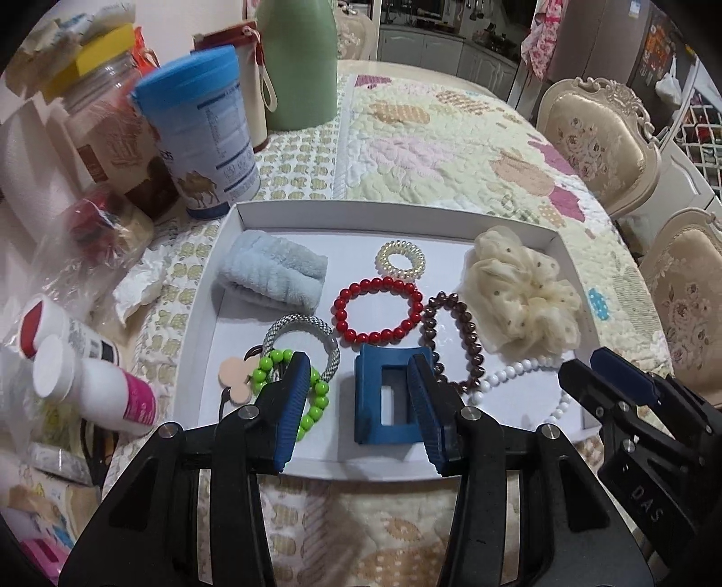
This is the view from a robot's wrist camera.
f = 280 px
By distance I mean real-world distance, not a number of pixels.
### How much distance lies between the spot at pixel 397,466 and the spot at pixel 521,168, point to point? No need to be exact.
44 cm

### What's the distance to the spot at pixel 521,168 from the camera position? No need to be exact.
35 cm

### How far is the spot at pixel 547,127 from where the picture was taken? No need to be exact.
64 cm

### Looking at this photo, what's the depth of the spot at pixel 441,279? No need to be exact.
24 cm

